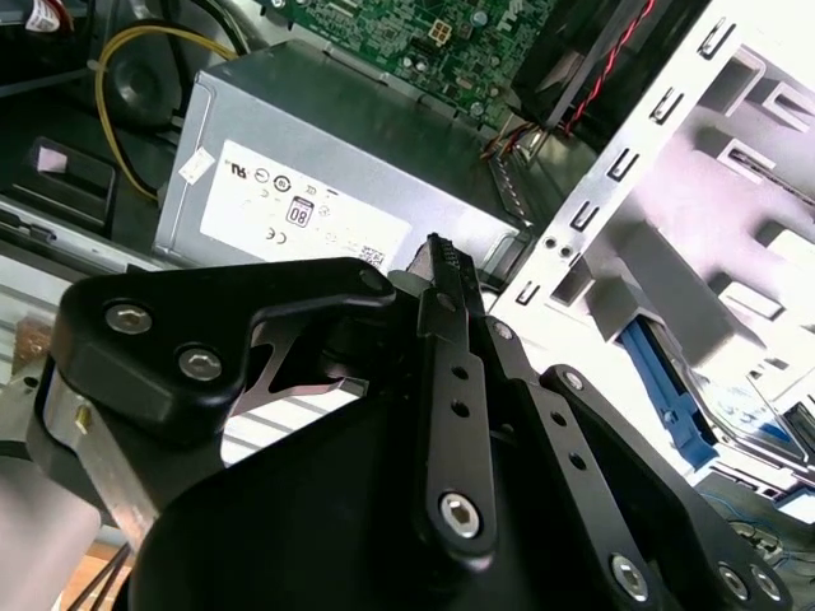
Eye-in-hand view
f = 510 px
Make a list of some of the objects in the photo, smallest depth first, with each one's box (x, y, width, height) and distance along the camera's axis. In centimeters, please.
silver power supply unit: [155, 41, 373, 235]; 19.0 cm
yellow cable: [94, 25, 144, 176]; 26.5 cm
green circuit board: [278, 0, 280, 129]; 29.6 cm

